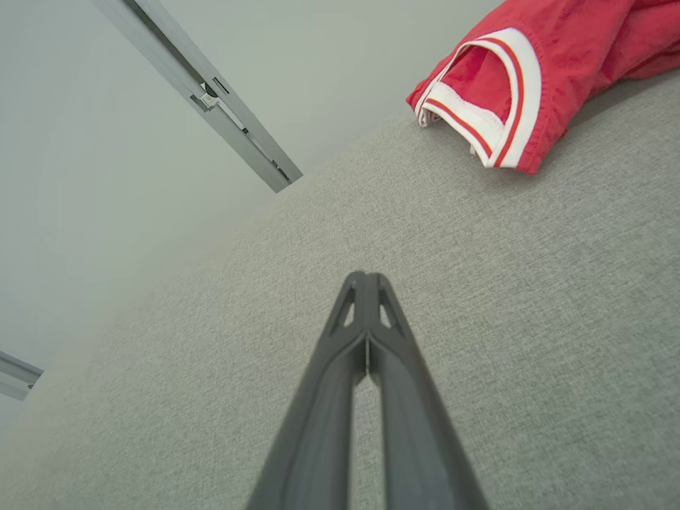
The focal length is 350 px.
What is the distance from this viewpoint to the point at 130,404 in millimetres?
317

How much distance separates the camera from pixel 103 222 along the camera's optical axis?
79.3 centimetres

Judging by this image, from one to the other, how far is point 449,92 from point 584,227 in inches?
5.73

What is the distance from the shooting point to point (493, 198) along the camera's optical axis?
215 millimetres

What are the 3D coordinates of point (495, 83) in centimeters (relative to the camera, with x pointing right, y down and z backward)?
(10.5, -11.6, -23.1)

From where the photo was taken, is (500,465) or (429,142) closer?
(500,465)

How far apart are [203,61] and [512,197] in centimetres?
62.7

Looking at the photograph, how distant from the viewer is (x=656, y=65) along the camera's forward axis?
198mm

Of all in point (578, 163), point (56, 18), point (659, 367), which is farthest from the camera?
point (56, 18)

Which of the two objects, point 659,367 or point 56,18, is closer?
point 659,367

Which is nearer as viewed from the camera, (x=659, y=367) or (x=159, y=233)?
(x=659, y=367)

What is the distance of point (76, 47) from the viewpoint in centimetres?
59.3

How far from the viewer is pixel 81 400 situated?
392 millimetres

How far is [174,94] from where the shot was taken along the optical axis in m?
0.656

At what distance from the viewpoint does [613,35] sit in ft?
0.596

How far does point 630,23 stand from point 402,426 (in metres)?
0.261

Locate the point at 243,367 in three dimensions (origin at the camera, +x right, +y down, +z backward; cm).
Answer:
(-6.9, 8.1, -25.4)

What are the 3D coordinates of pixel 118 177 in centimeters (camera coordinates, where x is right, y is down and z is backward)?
(-45.9, -16.1, -73.6)

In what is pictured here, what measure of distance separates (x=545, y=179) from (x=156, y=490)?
0.319 meters

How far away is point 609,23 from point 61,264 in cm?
106.2

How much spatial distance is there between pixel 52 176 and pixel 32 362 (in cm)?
65.0

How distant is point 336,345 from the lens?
7.7 centimetres

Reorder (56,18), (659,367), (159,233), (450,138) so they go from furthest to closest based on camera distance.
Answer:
1. (159,233)
2. (56,18)
3. (450,138)
4. (659,367)
